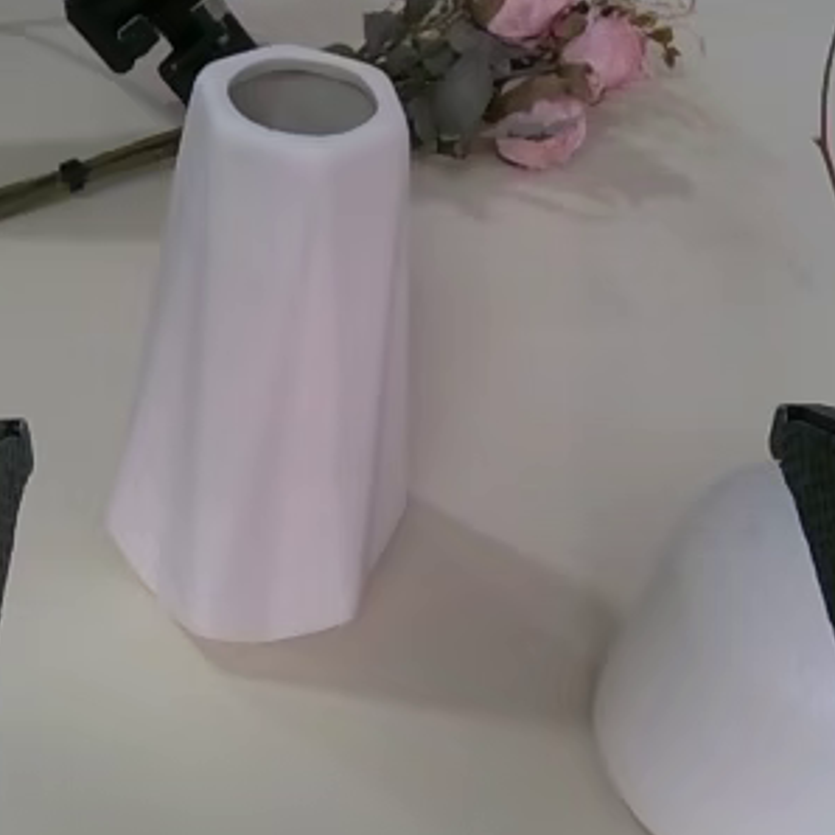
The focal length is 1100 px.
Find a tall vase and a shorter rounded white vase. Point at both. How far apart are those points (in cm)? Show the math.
Tall vase: at (261, 488), depth ≈ 27.0 cm
Shorter rounded white vase: at (727, 727), depth ≈ 24.8 cm
Gap in the image plane ≈ 12.0 cm
Depth gap = 27.0 - 24.8 = 2.2 cm
Distance = √(gap in the image plane² + depth gap²) = √(12.0² + 2.2²) = 12.2 cm
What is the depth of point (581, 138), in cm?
47.7
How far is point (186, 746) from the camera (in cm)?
27.2
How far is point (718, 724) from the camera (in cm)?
25.0
